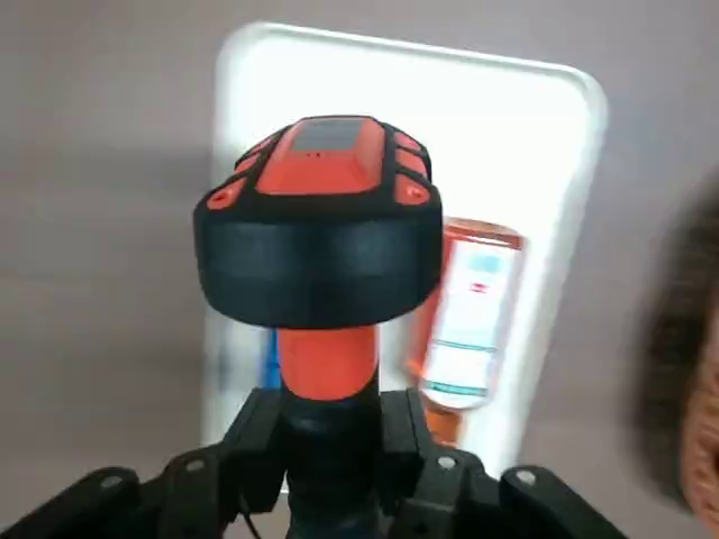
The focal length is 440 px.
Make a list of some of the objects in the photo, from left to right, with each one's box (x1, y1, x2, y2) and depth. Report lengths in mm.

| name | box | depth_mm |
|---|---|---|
| white tray | [206, 24, 604, 476] | 313 |
| orange bottle | [408, 218, 525, 445] | 288 |

